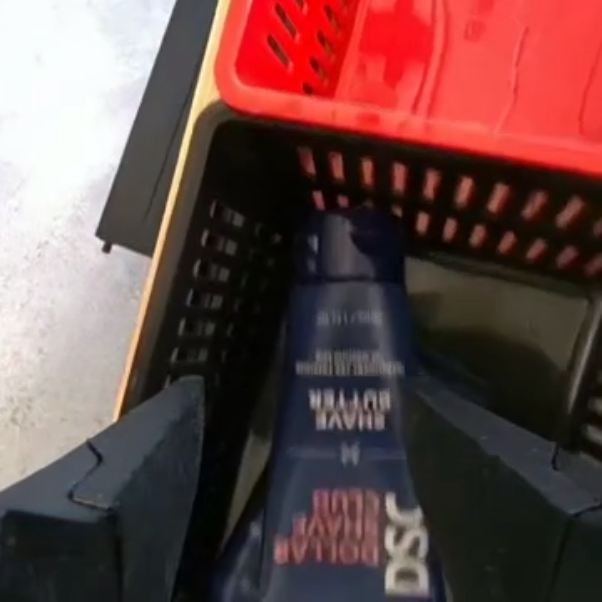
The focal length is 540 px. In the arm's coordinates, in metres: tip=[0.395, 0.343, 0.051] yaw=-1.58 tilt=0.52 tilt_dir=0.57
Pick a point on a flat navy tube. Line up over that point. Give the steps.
Flat navy tube: at (346, 402)
Spot straight below the gripper: (312, 396)
Gap right in the picture ~ 0.008 m
Gap up in the picture ~ -0.001 m
Picture right, in the arm's axes = (cos(yaw), sin(yaw)) = (cos(-1.58), sin(-1.58)) = (-0.009, -1.000)
Picture up, in the arm's axes = (-sin(yaw), cos(yaw)) = (1.000, -0.009)
Move = gap right * picture right + gap up * picture up = 0.008 * (-0.009, -1.000) + (-0.001) * (1.000, -0.009) = (-0.001, -0.008) m
New position = tip + move = (0.395, 0.343) + (-0.001, -0.008) = (0.394, 0.335) m
Length of the move = sqrt((-0.001)**2 + (-0.008)**2) = 0.008 m
Lined up before the move (within 0.02 m)? 0.008 < 0.02, so yes
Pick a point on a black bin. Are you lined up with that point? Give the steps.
Black bin: at (214, 285)
Spot straight below the gripper: (312, 396)
Gap right in the picture ~ -0.023 m
Gap up in the picture ~ 0.026 m
Picture right, in the arm's axes = (cos(yaw), sin(yaw)) = (cos(-1.58), sin(-1.58)) = (-0.009, -1.000)
Picture up, in the arm's axes = (-sin(yaw), cos(yaw)) = (1.000, -0.009)
Move = gap right * picture right + gap up * picture up = -0.023 * (-0.009, -1.000) + 0.026 * (1.000, -0.009) = (0.026, 0.023) m
New position = tip + move = (0.395, 0.343) + (0.026, 0.023) = (0.421, 0.366) m
Length of the move = sqrt(0.026**2 + 0.023**2) = 0.035 m
Lined up (within 0.02 m)? 0.035 >= 0.02, so no
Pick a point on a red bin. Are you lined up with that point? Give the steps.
Red bin: at (464, 69)
Spot straight below the gripper: (312, 396)
Gap right in the picture ~ 0.037 m
Gap up in the picture ~ 0.087 m
Picture right, in the arm's axes = (cos(yaw), sin(yaw)) = (cos(-1.58), sin(-1.58)) = (-0.009, -1.000)
Picture up, in the arm's axes = (-sin(yaw), cos(yaw)) = (1.000, -0.009)
Move = gap right * picture right + gap up * picture up = 0.037 * (-0.009, -1.000) + 0.087 * (1.000, -0.009) = (0.087, -0.038) m
New position = tip + move = (0.395, 0.343) + (0.087, -0.038) = (0.482, 0.305) m
Length of the move = sqrt(0.087**2 + (-0.038)**2) = 0.095 m
Lined up (within 0.02 m)? 0.095 >= 0.02, so no
